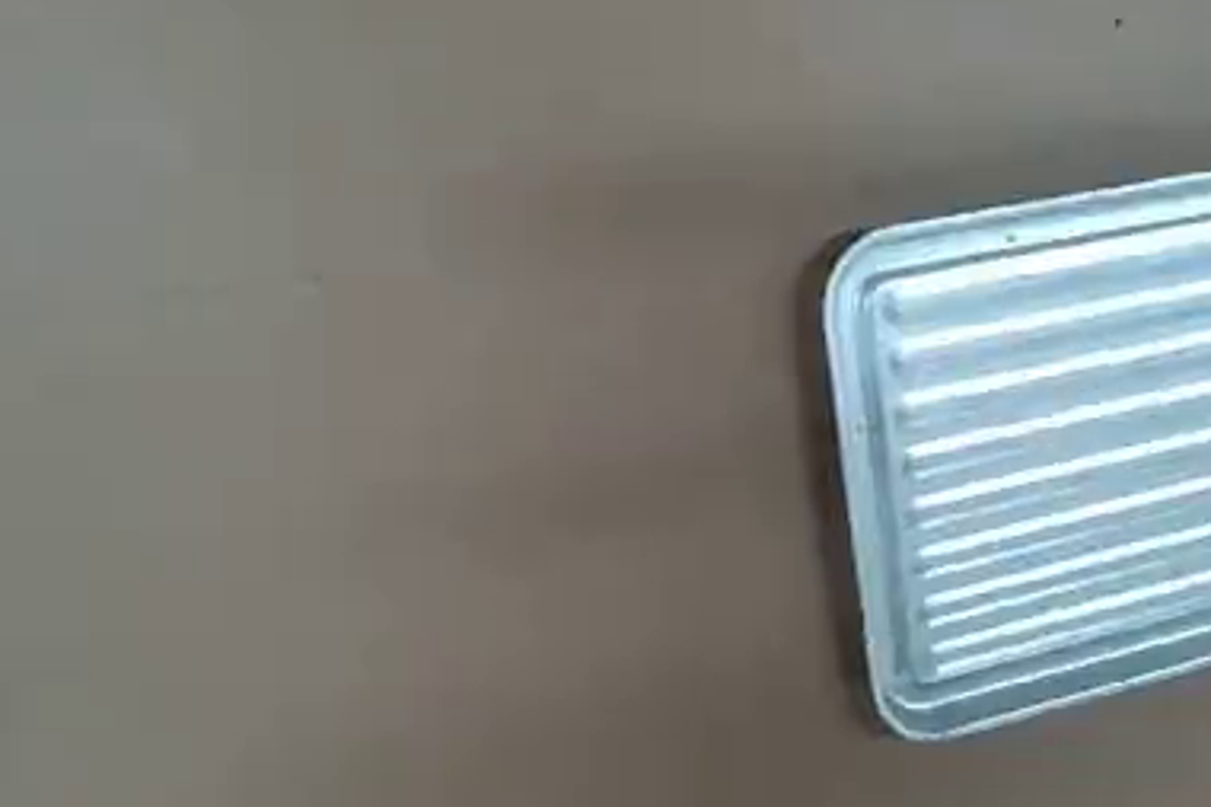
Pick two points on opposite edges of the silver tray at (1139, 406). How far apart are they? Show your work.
True size ~ 19.7 cm
Edges: (1109, 193), (1188, 668)
Size in pixels = sqrt((1188 - 1109)**2 + (668 - 193)**2) = 482 px
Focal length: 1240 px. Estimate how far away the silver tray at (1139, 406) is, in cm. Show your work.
Distance from the camera = focal length * true size / size in pixels = 1240 * 19.7 / 482 = 50.7 cm
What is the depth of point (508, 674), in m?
0.443
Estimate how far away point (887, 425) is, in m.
0.450
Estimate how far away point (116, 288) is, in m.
0.378
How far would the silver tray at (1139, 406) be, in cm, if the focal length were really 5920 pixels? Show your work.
Distance from the camera = focal length * true size / size in pixels = 5920 * 19.7 / 482 = 242.0 cm
